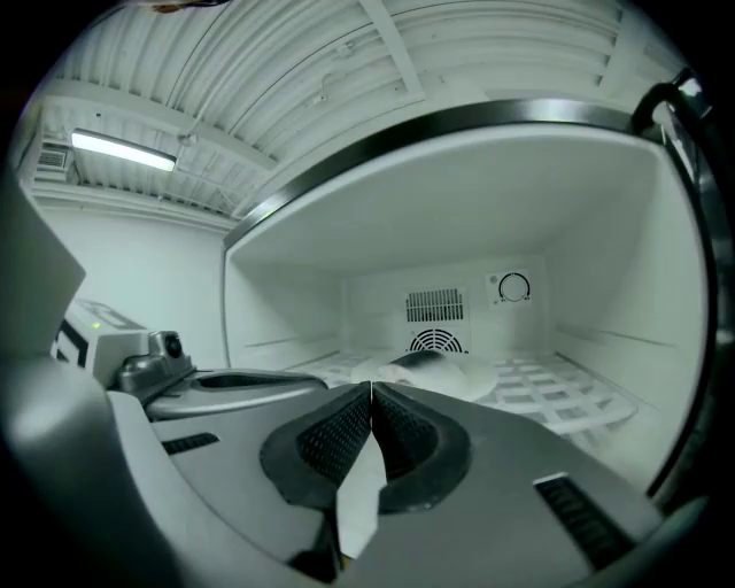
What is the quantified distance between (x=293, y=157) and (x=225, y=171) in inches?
54.86

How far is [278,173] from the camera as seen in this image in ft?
7.199

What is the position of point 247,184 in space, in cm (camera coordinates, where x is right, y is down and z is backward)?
(-228.6, -216.5, -253.3)

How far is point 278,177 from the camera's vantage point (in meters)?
2.267

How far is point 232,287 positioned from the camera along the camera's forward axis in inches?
10.60

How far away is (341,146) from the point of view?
188.3cm

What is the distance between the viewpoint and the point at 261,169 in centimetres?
205.1

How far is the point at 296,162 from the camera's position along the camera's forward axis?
6.709ft

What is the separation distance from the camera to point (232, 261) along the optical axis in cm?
27.0

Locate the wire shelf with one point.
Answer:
(551,396)

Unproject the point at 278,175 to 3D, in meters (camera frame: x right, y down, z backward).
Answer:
(-1.414, -1.948, -2.211)

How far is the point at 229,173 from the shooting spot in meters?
2.150
